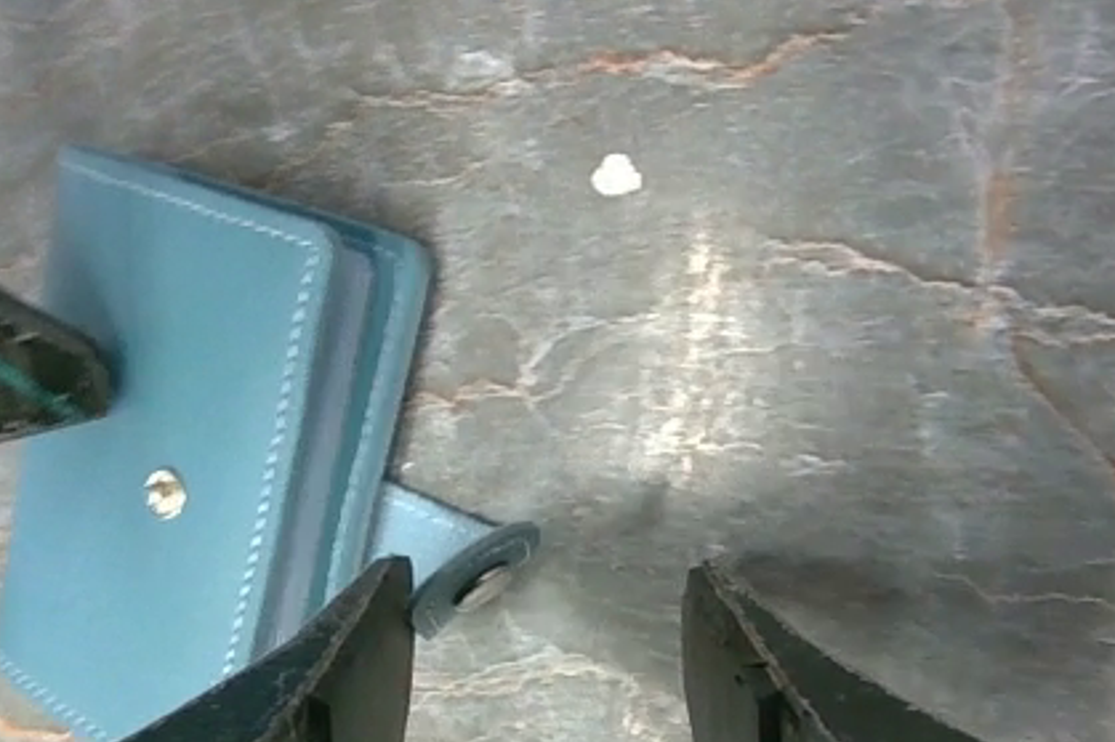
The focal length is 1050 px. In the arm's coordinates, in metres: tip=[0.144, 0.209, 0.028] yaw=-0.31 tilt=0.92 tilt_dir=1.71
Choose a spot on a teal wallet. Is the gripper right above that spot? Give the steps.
Teal wallet: at (187, 525)
Where the gripper would land: (598, 567)
Error right in the picture: about -0.069 m
Error up in the picture: about 0.004 m
Picture right, in the arm's axes = (cos(yaw), sin(yaw)) = (cos(-0.31), sin(-0.31)) = (0.952, -0.305)
Picture up, in the arm's axes = (-sin(yaw), cos(yaw)) = (0.305, 0.952)
Move = error right * picture right + error up * picture up = -0.069 * (0.952, -0.305) + 0.004 * (0.305, 0.952) = (-0.064, 0.025) m
Goal = tip + move = (0.144, 0.209) + (-0.064, 0.025) = (0.080, 0.234) m
Length of the move = sqrt((-0.064)^2 + 0.025^2) = 0.069 m
Lined up (within 0.02 m)? 0.069 >= 0.02, so no
